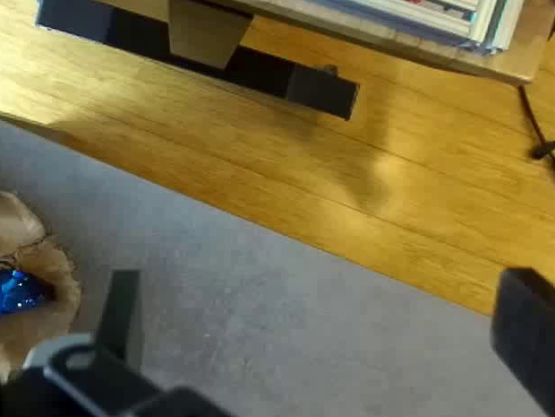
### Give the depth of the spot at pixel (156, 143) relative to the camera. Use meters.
1.42 meters.

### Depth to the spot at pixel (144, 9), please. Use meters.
1.40 meters.

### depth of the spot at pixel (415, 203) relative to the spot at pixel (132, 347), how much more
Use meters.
1.37 meters.

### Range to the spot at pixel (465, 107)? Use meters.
1.50 meters.

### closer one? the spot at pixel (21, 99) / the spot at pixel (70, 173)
The spot at pixel (70, 173).

